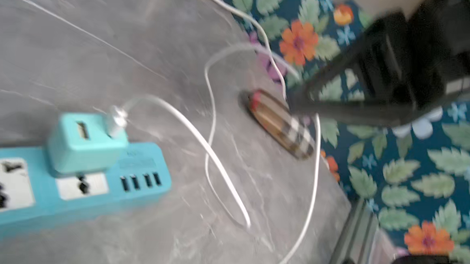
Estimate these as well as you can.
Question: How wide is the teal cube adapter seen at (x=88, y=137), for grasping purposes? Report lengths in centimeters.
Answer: 5.4

